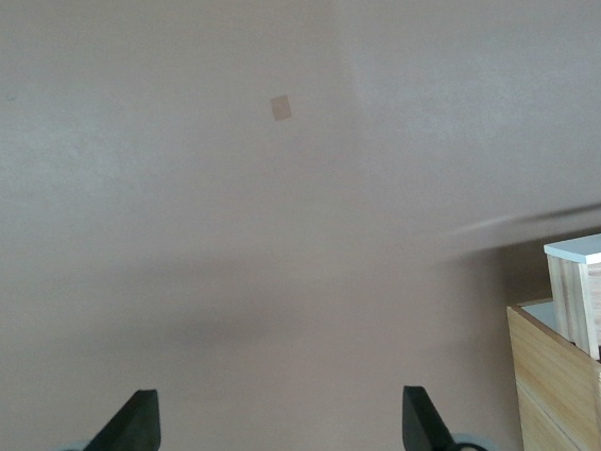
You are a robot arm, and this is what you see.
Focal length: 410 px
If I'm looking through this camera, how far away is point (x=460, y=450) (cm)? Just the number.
10.4

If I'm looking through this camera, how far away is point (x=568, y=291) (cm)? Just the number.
42.1

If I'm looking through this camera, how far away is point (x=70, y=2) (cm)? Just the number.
55.4

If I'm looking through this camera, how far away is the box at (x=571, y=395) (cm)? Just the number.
42.2

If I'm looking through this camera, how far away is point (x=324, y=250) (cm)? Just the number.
57.6

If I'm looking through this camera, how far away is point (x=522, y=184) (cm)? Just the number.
54.7

